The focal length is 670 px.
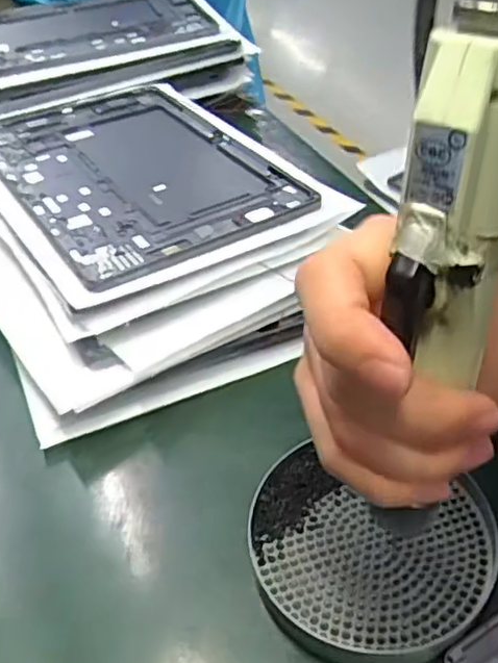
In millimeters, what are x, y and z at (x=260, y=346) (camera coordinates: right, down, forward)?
(8, 9, 422)

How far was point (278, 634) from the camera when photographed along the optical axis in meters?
0.30

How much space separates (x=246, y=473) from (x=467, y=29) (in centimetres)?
25.9

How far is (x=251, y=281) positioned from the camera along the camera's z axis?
42.3 cm

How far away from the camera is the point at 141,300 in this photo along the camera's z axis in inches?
15.45

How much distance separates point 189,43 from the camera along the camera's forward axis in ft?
2.11

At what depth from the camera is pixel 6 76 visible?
0.61m

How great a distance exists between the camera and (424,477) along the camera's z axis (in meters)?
0.21

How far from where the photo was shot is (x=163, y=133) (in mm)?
536

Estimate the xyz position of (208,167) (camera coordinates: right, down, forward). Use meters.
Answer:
(-0.029, -0.122, 0.495)

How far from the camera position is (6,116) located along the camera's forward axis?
1.909 feet

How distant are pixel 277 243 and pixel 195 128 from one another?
0.17 m

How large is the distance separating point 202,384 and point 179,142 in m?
0.22

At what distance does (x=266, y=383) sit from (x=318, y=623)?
150mm

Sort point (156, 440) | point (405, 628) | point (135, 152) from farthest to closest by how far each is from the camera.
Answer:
point (135, 152)
point (156, 440)
point (405, 628)

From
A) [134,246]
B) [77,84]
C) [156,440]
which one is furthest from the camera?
[77,84]

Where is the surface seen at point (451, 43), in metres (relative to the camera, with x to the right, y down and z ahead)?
(0.049, -0.070, 0.159)

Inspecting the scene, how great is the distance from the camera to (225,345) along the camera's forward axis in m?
0.41

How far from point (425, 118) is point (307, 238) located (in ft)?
0.88

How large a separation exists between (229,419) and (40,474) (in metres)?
0.11

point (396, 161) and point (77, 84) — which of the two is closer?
point (77, 84)

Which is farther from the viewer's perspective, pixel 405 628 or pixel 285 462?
pixel 285 462
